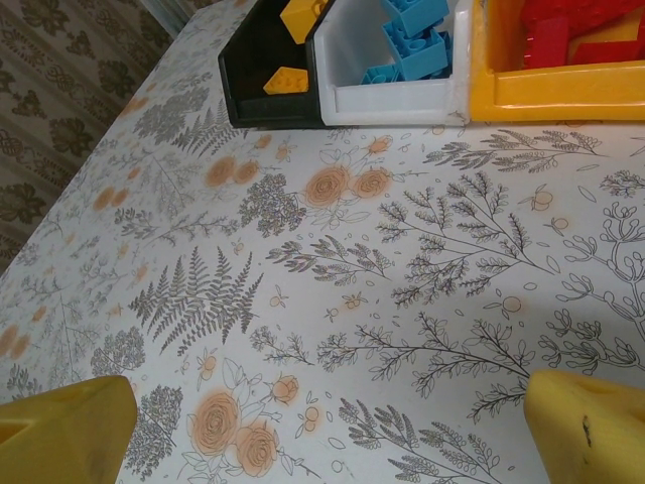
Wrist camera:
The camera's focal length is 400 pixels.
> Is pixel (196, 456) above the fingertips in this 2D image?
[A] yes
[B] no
B
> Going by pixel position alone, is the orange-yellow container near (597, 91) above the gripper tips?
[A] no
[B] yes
B
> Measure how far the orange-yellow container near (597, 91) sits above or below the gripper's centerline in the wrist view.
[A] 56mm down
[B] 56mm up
B
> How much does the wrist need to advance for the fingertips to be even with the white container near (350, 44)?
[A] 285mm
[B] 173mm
A
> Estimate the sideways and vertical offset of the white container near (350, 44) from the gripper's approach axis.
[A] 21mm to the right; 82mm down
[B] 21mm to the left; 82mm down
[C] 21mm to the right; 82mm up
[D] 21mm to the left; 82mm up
C
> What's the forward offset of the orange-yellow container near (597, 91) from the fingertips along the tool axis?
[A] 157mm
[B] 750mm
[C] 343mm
A
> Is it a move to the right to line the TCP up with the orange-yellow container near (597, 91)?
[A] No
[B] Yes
B
